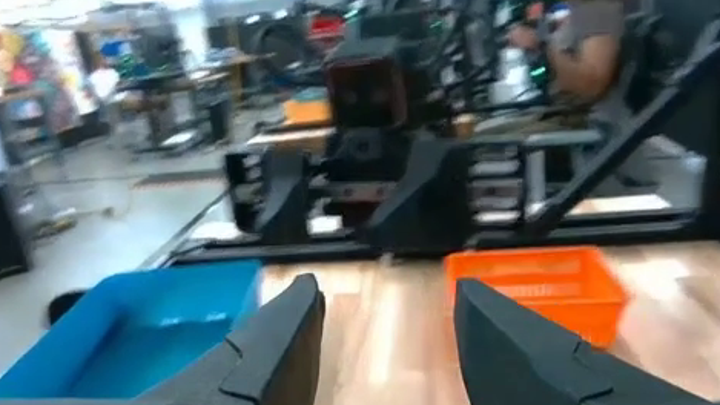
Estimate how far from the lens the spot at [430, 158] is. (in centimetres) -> Close to 25.8 centimetres.
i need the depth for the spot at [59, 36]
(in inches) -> 194.2 inches or so.
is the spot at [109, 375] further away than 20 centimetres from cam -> yes
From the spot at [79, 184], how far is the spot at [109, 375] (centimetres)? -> Roughly 487.8 centimetres.
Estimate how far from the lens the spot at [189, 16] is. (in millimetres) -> It's roughly 5158 millimetres from the lens.
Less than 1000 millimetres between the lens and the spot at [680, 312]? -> yes
